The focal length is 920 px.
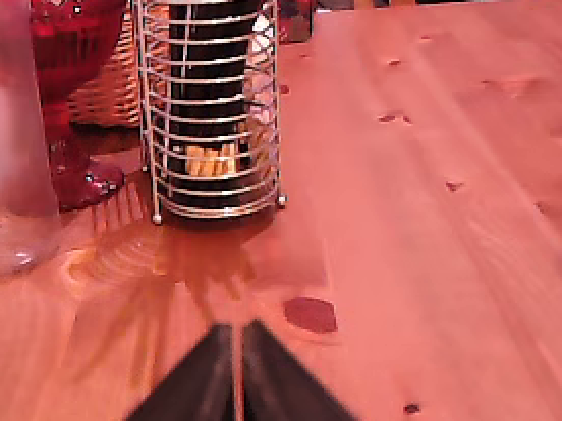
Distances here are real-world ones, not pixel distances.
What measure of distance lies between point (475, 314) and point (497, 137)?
0.807ft

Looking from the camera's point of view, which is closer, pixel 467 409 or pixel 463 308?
pixel 467 409

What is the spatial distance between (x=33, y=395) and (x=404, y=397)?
168 mm

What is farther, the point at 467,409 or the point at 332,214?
the point at 332,214

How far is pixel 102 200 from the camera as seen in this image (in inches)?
24.53

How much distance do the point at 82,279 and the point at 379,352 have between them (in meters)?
0.178

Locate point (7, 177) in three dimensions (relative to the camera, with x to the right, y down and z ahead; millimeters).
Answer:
(-161, -19, 531)

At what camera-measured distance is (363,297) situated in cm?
49.2

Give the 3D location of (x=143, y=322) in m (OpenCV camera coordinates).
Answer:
(-0.072, 0.058, 0.479)

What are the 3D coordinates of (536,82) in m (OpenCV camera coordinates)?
(0.216, -0.110, 0.799)

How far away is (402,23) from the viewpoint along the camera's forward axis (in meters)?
1.006

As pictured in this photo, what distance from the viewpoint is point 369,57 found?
35.19 inches

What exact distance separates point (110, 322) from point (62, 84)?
20.1 cm

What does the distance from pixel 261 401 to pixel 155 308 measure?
15.42 inches

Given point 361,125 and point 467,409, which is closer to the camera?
point 467,409

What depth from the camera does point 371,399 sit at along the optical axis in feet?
1.364

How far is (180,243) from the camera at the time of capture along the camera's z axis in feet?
1.835

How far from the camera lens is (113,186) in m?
0.638

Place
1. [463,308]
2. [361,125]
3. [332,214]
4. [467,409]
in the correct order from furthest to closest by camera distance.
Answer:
[361,125], [332,214], [463,308], [467,409]

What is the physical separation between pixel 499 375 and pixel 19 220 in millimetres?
288

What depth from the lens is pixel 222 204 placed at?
587mm

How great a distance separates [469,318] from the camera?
1.548 feet

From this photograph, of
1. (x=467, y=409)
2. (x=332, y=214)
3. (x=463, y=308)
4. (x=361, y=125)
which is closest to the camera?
(x=467, y=409)
